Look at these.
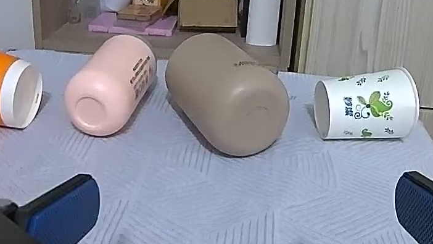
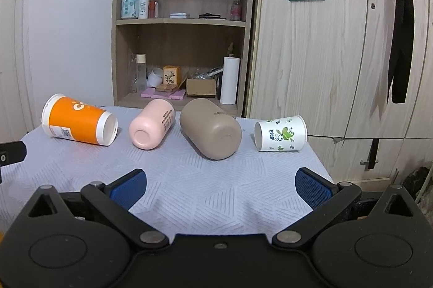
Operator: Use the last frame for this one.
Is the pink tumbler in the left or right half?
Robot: Left.
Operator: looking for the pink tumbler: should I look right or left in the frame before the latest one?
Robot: Left.
